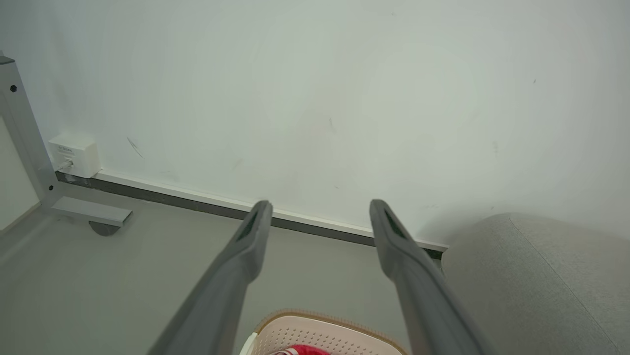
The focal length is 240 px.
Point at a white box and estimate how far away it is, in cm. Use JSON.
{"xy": [73, 146], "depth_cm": 56.3}
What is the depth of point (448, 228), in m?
0.772
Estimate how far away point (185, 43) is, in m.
0.480
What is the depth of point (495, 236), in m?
0.544
